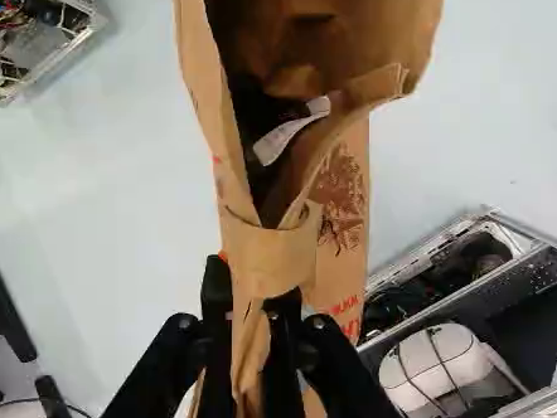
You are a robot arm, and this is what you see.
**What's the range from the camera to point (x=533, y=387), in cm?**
42.9 cm

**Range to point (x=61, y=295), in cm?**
112.7 cm

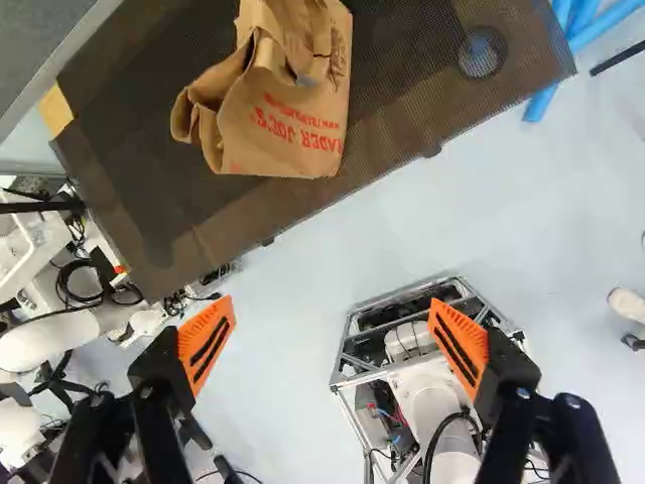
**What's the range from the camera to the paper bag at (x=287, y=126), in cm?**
34.8 cm

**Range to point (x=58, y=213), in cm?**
71.1 cm

